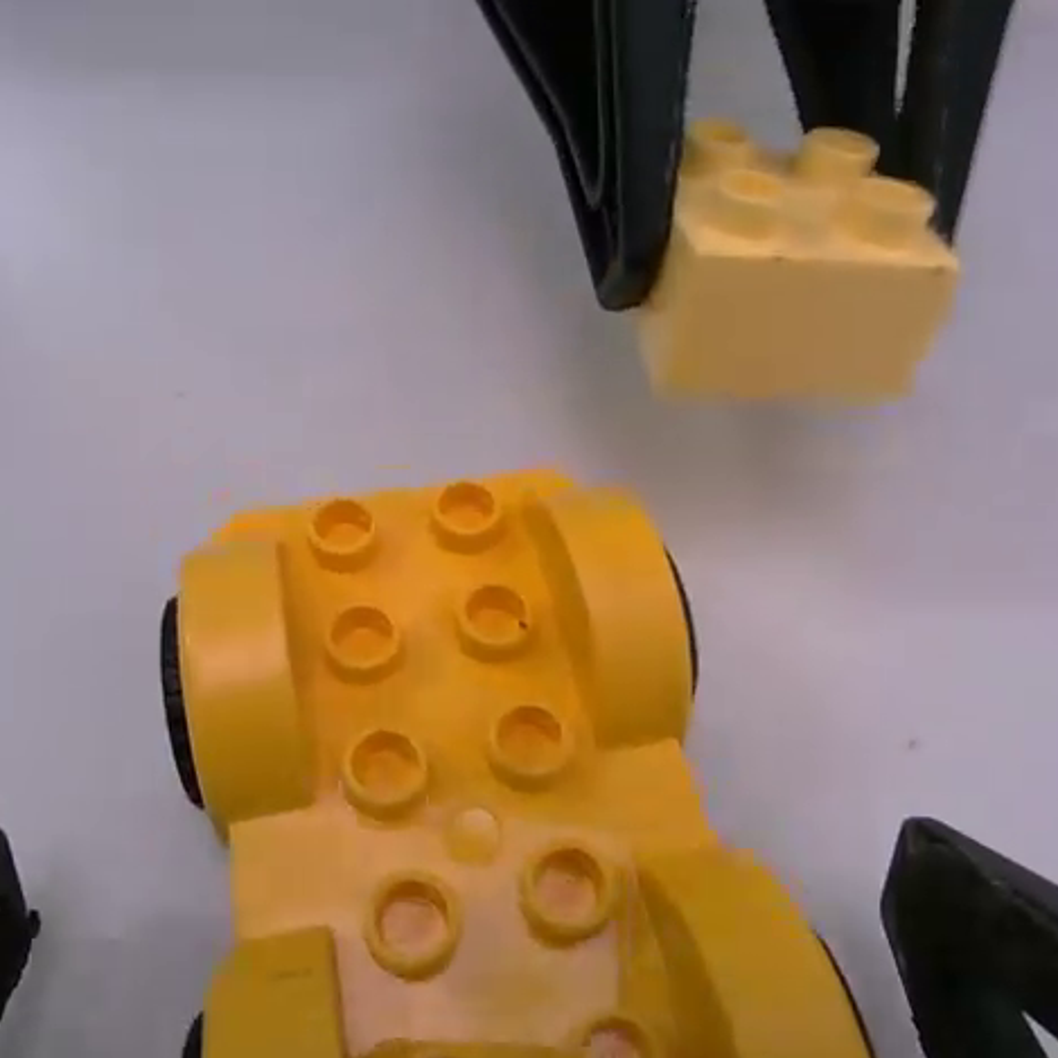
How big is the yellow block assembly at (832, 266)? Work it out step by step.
Real size ≈ 3.2 cm
Edge pixels: (669, 254), (955, 275)
Apparent size = sqrt((955 - 669)^2 + (275 - 254)^2) = 287 px
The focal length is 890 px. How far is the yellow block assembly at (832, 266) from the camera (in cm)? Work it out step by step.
Depth = focal length * real size / apparent size = 890 * 3.2 / 287 = 9.9 cm
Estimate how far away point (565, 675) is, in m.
0.099
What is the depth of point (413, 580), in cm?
10.7
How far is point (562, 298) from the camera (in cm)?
17.6
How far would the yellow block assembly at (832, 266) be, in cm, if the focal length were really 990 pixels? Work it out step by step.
Depth = focal length * real size / apparent size = 990 * 3.2 / 287 = 11.0 cm
